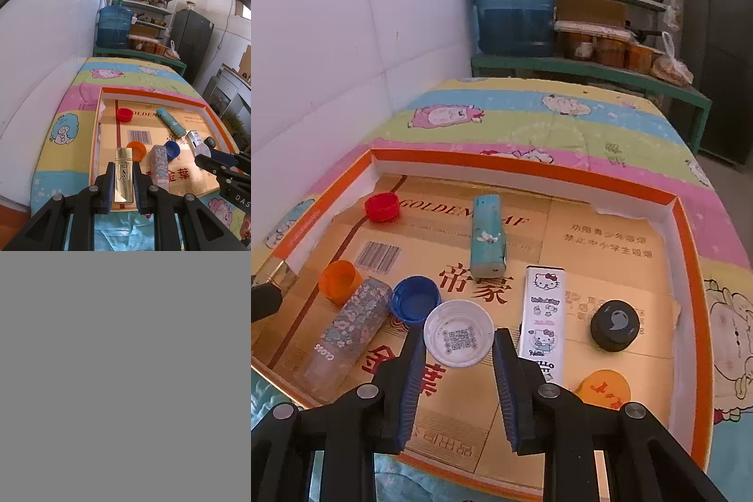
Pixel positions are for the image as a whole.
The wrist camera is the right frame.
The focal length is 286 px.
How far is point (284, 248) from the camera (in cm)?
19.4
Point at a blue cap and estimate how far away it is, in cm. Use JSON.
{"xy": [416, 300], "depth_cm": 17.1}
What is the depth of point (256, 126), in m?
0.219
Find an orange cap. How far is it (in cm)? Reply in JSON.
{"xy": [339, 281], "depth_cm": 18.5}
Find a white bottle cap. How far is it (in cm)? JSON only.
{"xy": [460, 332], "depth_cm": 12.1}
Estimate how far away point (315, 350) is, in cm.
14.3
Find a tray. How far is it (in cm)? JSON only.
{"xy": [513, 161], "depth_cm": 23.1}
